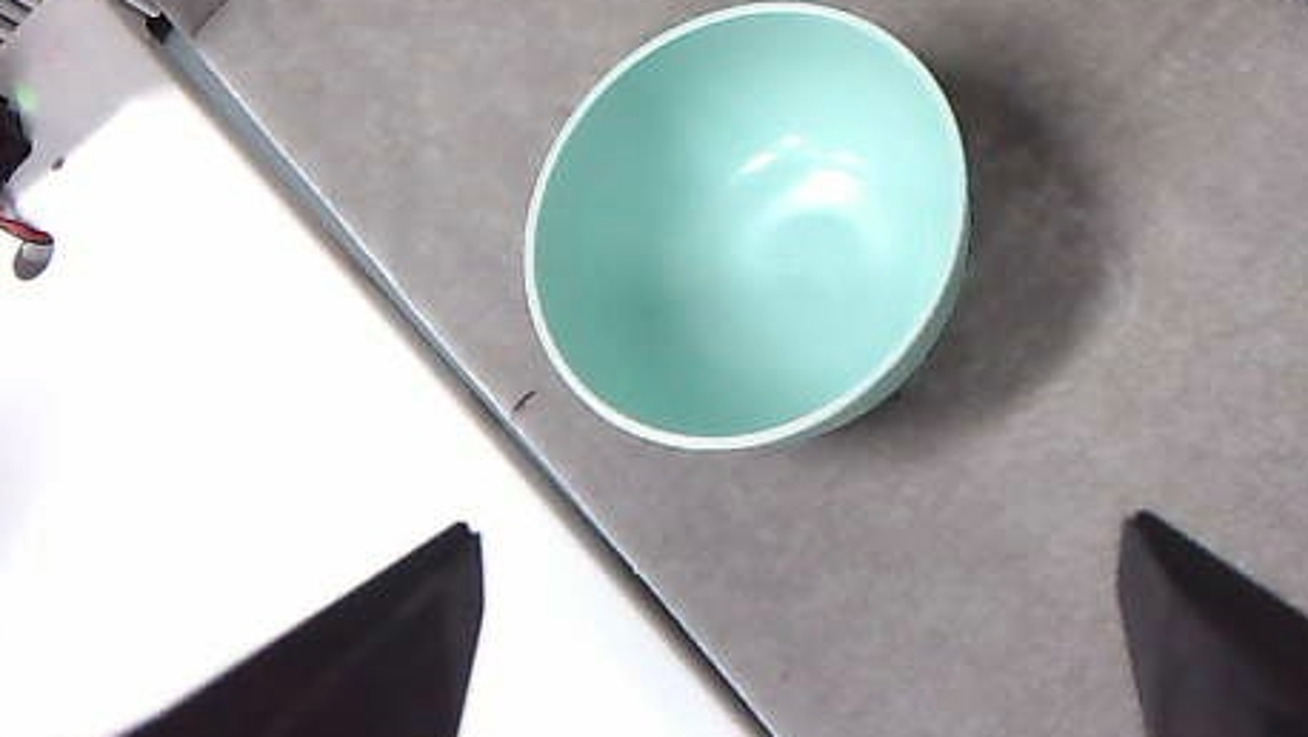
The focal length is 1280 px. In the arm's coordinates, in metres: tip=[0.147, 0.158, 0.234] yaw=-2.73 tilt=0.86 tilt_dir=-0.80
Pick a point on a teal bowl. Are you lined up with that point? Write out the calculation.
Teal bowl: at (749, 221)
Spot straight below the gripper: (1135, 720)
Gap right in the image ≈ -0.096 m
Gap up in the image ≈ 0.139 m
Image right, in the arm's axes = (cos(yaw), sin(yaw)) = (cos(-2.73), sin(-2.73)) = (-0.916, -0.400)
Image up, in the arm's axes = (-sin(yaw), cos(yaw)) = (0.400, -0.916)
Move = gap right × image right + gap up × image up = -0.096 × (-0.916, -0.400) + 0.139 × (0.400, -0.916) = (0.144, -0.089) m
New position = tip + move = (0.147, 0.158) + (0.144, -0.089) = (0.291, 0.069) m
Distance to move = √(0.144² + (-0.089)²) = 0.169 m
Lined up (within 0.02 m)? 0.169 ≥ 0.02, so no
